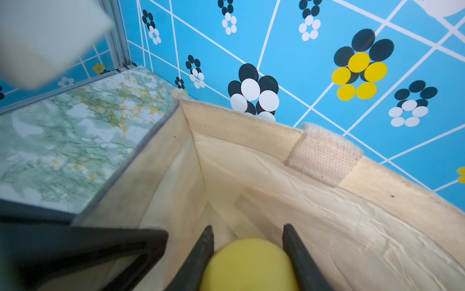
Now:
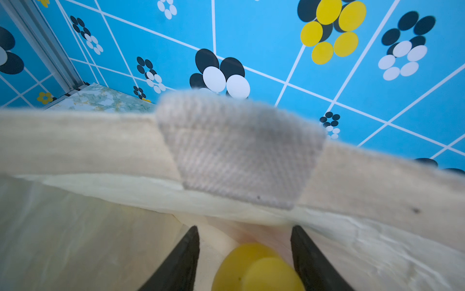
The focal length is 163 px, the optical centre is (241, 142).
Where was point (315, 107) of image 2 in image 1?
hidden
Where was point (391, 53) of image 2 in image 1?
[400, 106]
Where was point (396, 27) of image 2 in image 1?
[407, 88]
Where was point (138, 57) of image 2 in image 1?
[189, 55]
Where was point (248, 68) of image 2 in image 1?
[282, 88]
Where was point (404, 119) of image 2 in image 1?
[402, 160]
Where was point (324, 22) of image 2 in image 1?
[353, 70]
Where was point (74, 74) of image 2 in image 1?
[126, 54]
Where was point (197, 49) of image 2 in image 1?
[243, 62]
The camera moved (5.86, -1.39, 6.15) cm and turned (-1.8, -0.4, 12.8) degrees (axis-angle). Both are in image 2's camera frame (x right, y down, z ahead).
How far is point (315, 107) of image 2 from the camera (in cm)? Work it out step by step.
Match in image 1: hidden, so can't triangulate
Depth ≈ 35.0 cm
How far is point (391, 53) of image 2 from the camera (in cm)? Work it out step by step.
Match in image 1: (400, 106)
Lens distortion: small, but non-square pixels can throw off triangulation
Depth ≈ 25.6 cm
